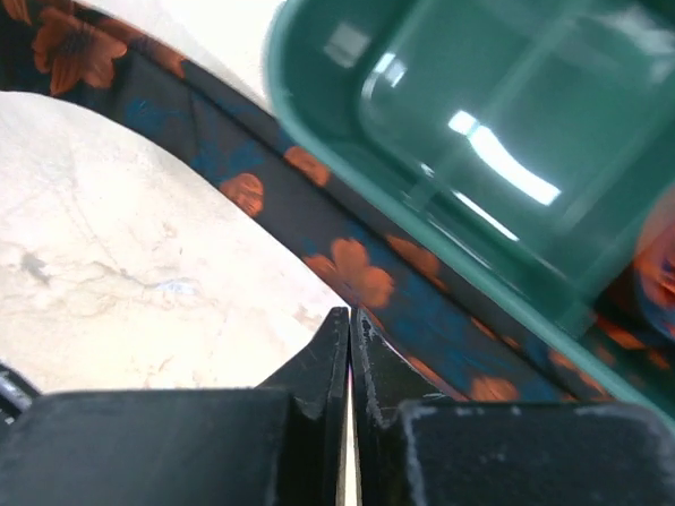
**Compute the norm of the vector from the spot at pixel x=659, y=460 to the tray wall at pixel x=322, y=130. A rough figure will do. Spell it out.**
Twelve centimetres

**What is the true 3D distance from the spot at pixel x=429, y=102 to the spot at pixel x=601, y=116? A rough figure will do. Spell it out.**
Seven centimetres

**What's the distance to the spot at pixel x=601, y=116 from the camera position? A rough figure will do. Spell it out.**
Eighteen centimetres

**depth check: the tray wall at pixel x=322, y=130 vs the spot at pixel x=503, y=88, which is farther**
The spot at pixel x=503, y=88

